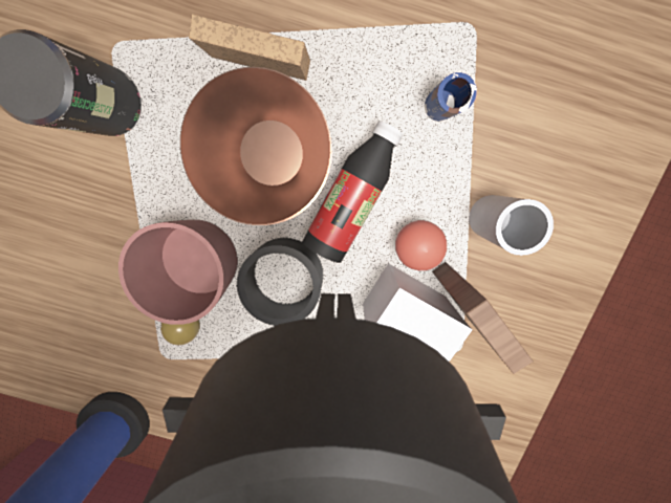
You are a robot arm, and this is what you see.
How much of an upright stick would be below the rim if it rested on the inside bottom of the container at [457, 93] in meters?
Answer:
0.054
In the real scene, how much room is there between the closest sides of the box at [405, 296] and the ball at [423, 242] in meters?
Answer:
0.012
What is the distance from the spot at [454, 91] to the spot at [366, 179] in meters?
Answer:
0.131
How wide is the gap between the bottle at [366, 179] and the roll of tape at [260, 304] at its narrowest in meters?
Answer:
0.008
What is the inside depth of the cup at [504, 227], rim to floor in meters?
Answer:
0.078
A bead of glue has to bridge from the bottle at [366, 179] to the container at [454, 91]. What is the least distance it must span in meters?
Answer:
0.037
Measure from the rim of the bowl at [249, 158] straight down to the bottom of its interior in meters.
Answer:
0.073
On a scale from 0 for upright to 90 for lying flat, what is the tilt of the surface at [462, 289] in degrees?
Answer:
0
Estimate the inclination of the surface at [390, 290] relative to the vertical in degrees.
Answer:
0
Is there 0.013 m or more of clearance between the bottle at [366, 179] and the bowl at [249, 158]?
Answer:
yes
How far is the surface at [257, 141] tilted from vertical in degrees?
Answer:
90
